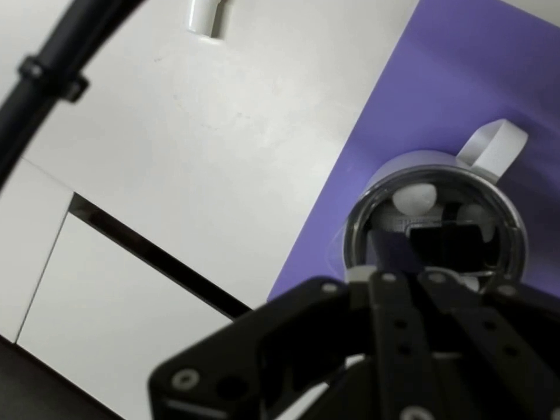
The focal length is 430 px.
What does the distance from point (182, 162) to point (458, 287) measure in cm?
26.0

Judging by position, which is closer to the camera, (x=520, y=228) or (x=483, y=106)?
(x=520, y=228)

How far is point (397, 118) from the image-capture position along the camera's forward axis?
283mm

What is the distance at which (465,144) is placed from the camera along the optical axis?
272 mm

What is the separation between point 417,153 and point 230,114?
14.1cm

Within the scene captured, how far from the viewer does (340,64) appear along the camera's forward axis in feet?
0.946

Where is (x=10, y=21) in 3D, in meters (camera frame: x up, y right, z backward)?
(0.148, -0.210, -0.354)

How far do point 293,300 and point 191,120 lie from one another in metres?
0.245

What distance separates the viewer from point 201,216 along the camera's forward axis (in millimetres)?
345

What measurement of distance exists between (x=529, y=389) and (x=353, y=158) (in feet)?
0.774

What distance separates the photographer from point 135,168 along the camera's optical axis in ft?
1.157

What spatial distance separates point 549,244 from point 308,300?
231 millimetres

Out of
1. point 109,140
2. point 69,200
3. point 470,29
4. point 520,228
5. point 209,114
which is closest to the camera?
point 520,228

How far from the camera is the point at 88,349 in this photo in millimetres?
408

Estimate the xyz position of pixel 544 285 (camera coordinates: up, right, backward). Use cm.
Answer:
(-5.1, 17.9, -27.7)

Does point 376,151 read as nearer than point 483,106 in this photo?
No

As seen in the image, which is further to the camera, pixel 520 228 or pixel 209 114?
pixel 209 114

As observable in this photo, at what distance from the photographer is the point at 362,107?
0.952 feet

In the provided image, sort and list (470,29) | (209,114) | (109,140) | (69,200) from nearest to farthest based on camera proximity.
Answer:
(470,29) < (209,114) < (109,140) < (69,200)

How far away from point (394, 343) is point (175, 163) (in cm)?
28.1

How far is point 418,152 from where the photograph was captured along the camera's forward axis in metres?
0.264

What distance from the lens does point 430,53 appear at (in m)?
0.268

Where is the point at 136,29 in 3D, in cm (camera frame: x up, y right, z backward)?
(13.4, -10.5, -32.6)
